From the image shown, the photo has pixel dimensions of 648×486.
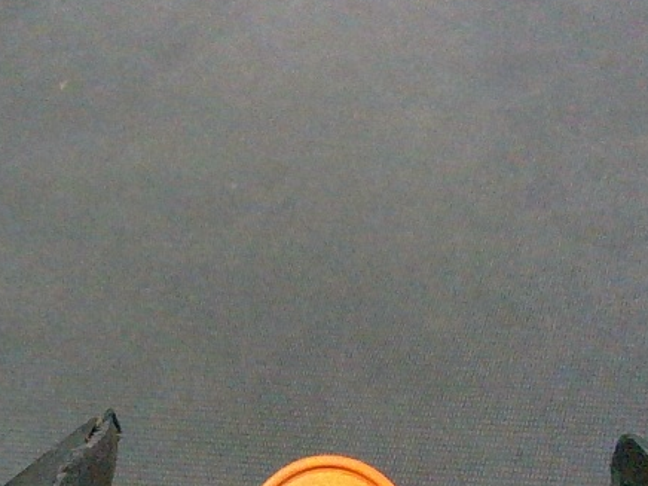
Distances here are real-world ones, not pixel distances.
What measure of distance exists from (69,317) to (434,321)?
0.19 meters

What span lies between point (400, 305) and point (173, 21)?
36.0 centimetres

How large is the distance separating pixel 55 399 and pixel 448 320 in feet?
0.63

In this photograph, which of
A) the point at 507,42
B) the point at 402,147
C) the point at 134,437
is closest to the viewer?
the point at 134,437

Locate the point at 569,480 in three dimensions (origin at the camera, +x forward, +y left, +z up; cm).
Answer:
(23.7, -9.9, -9.6)

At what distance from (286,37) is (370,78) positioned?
0.09 m

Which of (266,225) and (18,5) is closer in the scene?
(266,225)

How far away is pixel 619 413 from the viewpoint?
0.26m

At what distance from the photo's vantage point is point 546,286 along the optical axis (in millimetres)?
306

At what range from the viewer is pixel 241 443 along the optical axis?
9.87 inches

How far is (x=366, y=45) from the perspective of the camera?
1.576 ft

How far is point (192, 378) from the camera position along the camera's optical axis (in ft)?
0.90

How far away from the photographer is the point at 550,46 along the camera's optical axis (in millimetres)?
464

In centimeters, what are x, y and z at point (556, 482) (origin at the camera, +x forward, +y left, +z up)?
(23.7, -9.3, -9.6)

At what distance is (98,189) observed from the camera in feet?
1.23

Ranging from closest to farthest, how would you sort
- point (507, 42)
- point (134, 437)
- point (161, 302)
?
point (134, 437) < point (161, 302) < point (507, 42)

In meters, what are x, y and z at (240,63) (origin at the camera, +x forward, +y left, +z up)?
(0.472, 0.066, 0.138)

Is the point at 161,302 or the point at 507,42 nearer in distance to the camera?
the point at 161,302

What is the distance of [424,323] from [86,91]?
32.3cm

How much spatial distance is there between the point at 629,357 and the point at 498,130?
0.18 meters

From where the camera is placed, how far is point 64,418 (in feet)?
0.86

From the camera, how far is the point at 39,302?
1.025ft
